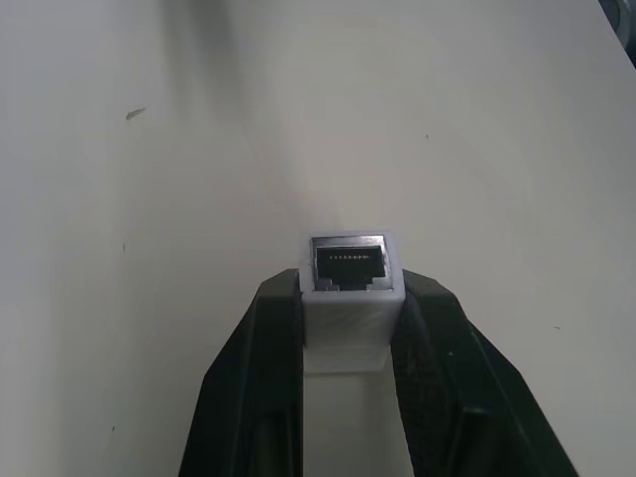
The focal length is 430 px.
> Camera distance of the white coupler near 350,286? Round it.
Looks like 8 centimeters.
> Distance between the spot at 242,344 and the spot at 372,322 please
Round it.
Approximately 3 centimeters.
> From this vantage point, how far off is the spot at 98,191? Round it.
About 14 centimeters from the camera.
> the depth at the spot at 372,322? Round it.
Looks like 9 centimeters.
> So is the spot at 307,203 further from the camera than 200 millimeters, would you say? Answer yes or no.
No
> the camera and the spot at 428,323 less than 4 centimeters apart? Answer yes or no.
No
